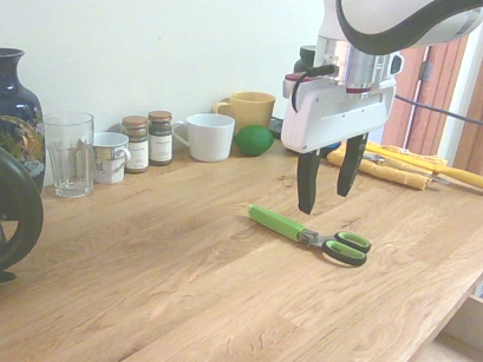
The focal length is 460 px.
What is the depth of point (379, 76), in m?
0.54
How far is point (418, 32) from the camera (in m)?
0.39
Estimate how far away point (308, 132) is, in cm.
53.1
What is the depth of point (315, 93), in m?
0.52
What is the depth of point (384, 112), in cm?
63.7
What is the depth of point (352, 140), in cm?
64.1
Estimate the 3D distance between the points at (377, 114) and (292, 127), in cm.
16.3
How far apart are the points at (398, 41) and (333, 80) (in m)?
0.15
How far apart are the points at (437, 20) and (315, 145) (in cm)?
20.4
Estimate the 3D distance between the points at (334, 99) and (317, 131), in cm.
4.4
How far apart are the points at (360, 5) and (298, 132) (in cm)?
16.4
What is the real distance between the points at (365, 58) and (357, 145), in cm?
14.6
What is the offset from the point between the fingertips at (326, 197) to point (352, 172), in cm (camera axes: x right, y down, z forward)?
3.8, -3.6, 0.3
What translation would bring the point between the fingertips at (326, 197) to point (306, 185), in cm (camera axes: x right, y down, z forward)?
-3.9, -1.6, -4.7
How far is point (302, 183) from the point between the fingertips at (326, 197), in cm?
6.4
